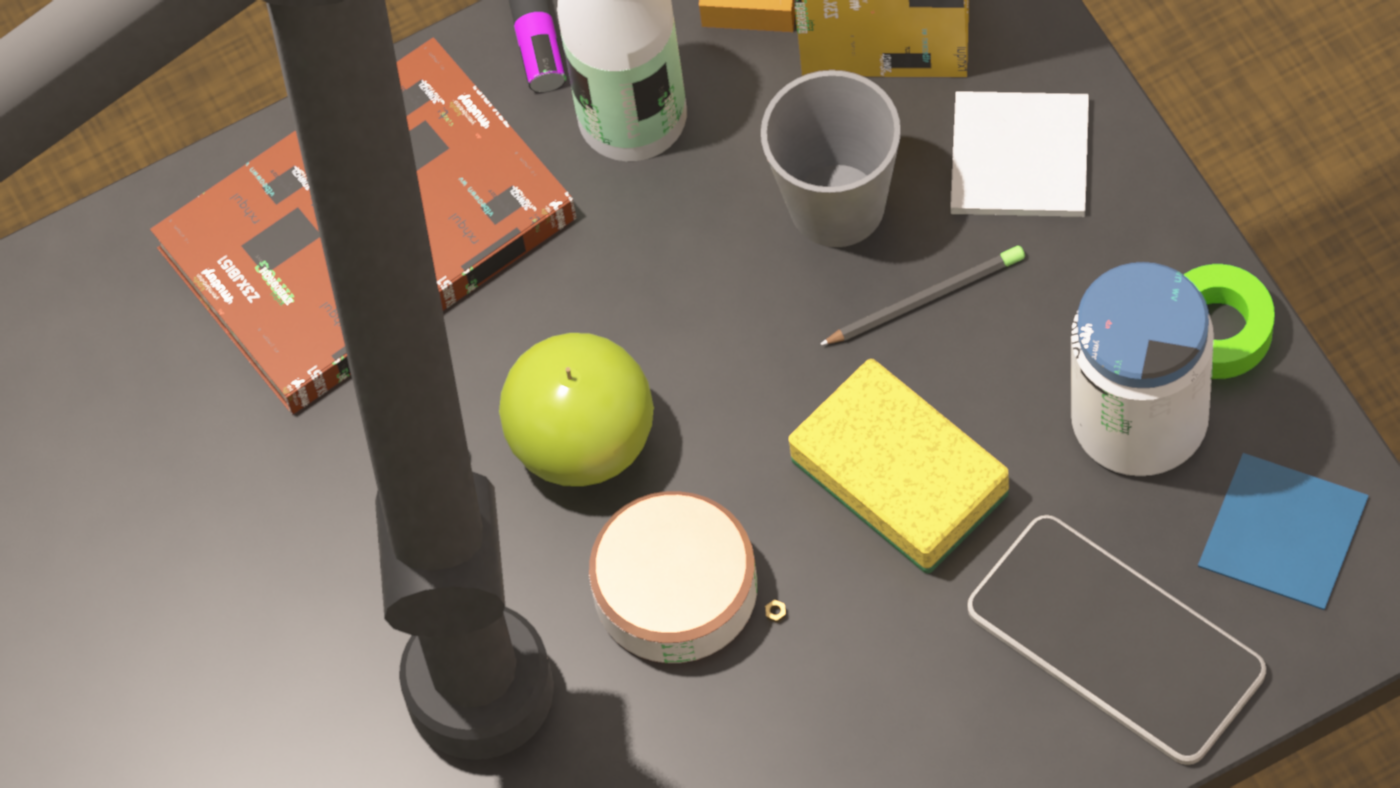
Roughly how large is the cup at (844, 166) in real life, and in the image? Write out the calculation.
Real size ≈ 9.3 cm
Opposite edges: (807, 75), (871, 231)
Size in pixels = √((871 − 807)² + (231 − 75)²) = 169 px
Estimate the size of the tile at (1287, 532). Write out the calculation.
Real size ≈ 6.8 cm
Opposite edges: (1220, 509), (1346, 552)
Size in pixels = √((1346 − 1220)² + (552 − 509)²) = 133 px
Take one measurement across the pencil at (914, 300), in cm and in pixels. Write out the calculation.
Real size ≈ 11.9 cm
Opposite edges: (821, 344), (1022, 251)
Size in pixels = √((1022 − 821)² + (344 − 251)²) = 221 px
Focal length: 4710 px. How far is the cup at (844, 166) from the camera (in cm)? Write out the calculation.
Depth = focal length × real size / size in pixels = 4710 × 9.3 / 169 = 259.2 cm
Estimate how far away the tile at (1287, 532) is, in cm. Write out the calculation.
Depth = focal length × real size / size in pixels = 4710 × 6.8 / 133 = 240.8 cm
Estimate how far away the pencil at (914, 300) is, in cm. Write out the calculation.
Depth = focal length × real size / size in pixels = 4710 × 11.9 / 221 = 253.6 cm
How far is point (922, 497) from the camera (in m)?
2.43
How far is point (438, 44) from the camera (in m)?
2.58
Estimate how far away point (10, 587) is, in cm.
247.4
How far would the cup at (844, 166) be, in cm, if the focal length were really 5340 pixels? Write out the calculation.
Depth = focal length × real size / size in pixels = 5340 × 9.3 / 169 = 293.9 cm
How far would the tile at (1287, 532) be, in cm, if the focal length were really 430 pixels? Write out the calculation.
Depth = focal length × real size / size in pixels = 430 × 6.8 / 133 = 22.0 cm
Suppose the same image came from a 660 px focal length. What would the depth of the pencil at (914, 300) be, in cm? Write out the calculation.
Depth = focal length × real size / size in pixels = 660 × 11.9 / 221 = 35.5 cm
